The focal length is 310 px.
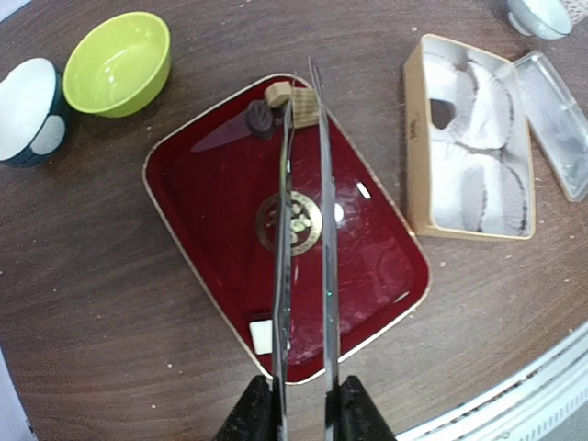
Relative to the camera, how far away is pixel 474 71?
256 mm

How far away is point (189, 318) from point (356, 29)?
0.338 meters

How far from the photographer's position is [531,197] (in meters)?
0.234

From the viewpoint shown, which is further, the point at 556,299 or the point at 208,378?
the point at 556,299

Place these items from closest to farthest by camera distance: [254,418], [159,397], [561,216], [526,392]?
[254,418]
[159,397]
[526,392]
[561,216]

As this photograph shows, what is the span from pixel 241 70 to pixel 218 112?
2.37 inches

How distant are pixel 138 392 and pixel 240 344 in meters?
0.120

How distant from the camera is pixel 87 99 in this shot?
0.236m

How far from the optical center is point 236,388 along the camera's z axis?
0.820 ft

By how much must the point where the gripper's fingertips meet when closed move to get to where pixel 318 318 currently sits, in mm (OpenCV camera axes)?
(13, 23, 165)

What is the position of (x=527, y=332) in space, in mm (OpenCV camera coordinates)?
(255, 116, 272)

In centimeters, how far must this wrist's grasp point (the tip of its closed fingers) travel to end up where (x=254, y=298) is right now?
16.8

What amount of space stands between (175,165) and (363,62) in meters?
0.212

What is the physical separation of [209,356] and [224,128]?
0.206 m

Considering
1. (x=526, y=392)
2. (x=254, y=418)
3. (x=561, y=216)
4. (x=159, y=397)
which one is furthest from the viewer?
(x=561, y=216)

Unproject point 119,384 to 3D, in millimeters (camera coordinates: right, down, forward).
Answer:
(-178, 152, 241)

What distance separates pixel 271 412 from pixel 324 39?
32.8cm

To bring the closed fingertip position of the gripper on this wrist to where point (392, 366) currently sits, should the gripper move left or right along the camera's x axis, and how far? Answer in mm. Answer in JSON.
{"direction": "right", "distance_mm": 83}

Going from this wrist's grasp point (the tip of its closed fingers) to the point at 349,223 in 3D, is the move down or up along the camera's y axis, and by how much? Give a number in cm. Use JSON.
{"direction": "up", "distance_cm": 5.8}

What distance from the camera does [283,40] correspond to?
0.281 metres

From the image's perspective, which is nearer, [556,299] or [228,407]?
[228,407]

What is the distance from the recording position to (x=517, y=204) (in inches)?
9.90

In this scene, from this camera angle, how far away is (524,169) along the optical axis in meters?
0.245

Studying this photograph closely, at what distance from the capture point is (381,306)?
0.859 ft

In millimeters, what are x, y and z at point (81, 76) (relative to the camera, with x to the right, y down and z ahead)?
(-220, -152, 229)

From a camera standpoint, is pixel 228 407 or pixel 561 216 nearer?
pixel 228 407

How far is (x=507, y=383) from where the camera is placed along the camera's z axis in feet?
0.870
